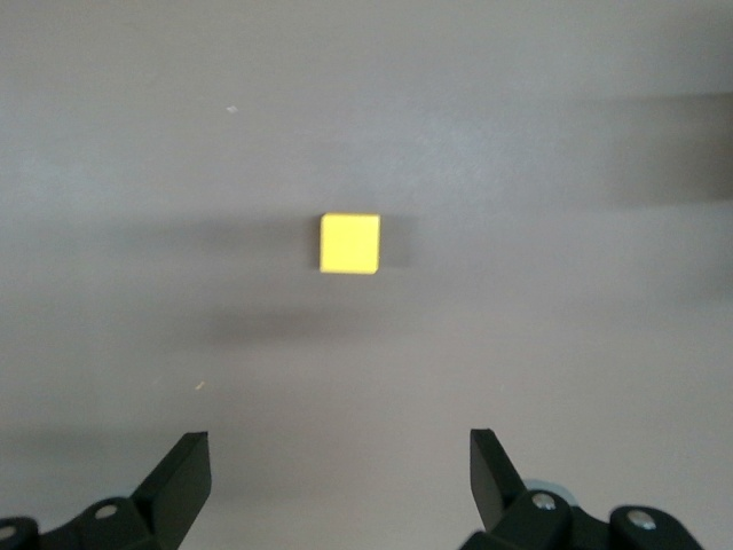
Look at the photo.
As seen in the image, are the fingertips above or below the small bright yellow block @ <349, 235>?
Below.

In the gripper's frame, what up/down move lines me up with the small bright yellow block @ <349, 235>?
Up by 6.9 cm.

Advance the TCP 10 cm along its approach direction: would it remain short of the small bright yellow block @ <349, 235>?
Yep.

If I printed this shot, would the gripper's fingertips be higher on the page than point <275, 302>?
Nope.

